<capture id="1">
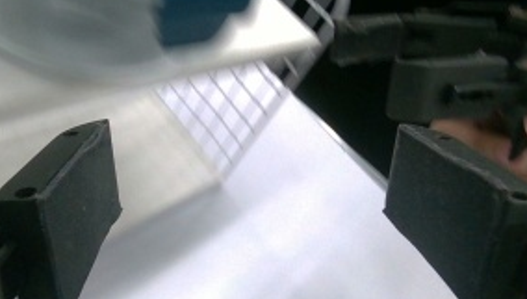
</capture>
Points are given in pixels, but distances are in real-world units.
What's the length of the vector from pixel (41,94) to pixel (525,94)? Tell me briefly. 200 millimeters or so.
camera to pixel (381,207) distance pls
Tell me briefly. Approximately 562 millimeters.
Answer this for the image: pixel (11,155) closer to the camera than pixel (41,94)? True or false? False
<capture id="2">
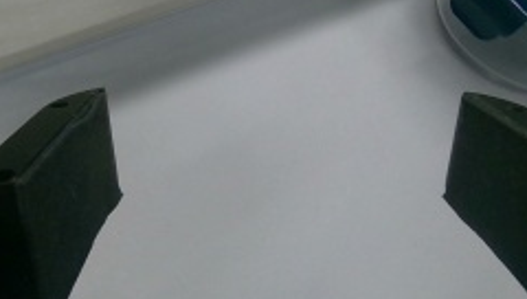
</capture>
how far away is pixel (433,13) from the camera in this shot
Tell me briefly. Looks like 336 millimeters.
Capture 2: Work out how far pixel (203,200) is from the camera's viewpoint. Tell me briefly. Looks like 238 millimeters.
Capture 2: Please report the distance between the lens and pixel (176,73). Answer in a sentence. It's 273 millimeters away.
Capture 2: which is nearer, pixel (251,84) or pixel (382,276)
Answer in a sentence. Pixel (382,276) is the nearer one.
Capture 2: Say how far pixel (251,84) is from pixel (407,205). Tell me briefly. Best guess: 110 millimeters.
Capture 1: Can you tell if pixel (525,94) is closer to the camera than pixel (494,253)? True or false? False
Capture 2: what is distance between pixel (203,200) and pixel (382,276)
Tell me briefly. Around 95 millimeters.
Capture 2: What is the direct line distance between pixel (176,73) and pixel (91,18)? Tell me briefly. About 57 millimeters.
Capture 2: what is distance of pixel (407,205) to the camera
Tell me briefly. Somewhere near 258 millimeters.
